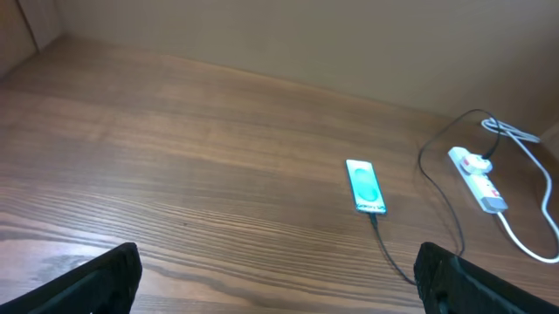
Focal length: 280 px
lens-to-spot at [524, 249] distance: 61.9 centimetres
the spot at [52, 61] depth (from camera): 69.8 centimetres
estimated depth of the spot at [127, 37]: 79.7 centimetres
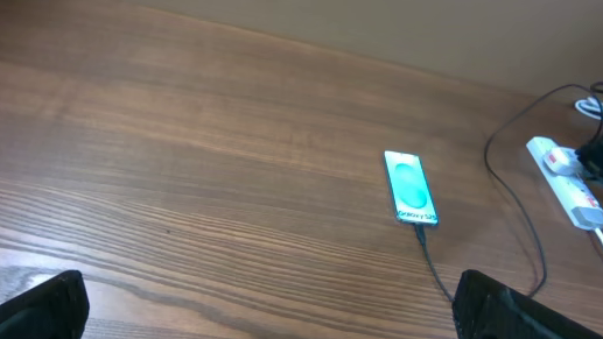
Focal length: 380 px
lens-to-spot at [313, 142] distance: 66.1 centimetres
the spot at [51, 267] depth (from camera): 41.6 centimetres
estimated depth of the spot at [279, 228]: 53.2 centimetres
